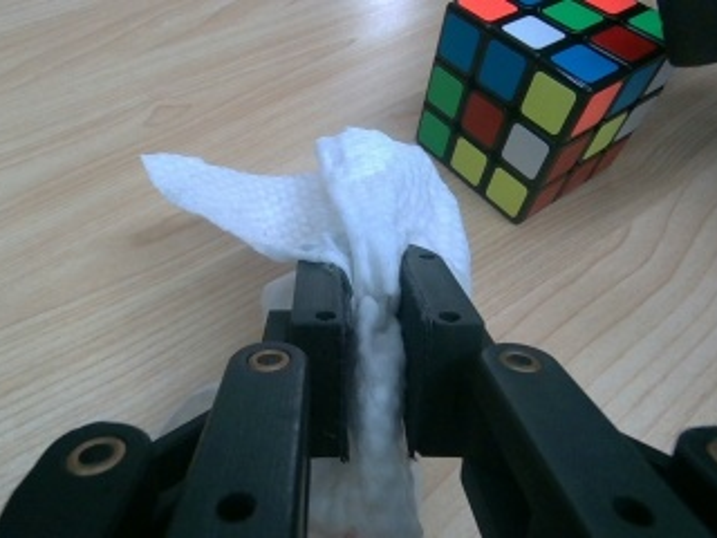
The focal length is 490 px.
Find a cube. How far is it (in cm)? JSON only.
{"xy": [550, 72], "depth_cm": 13.5}
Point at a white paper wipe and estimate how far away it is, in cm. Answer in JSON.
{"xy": [341, 216], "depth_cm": 10.0}
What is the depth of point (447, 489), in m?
0.124
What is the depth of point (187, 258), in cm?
16.3
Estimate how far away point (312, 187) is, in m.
0.117
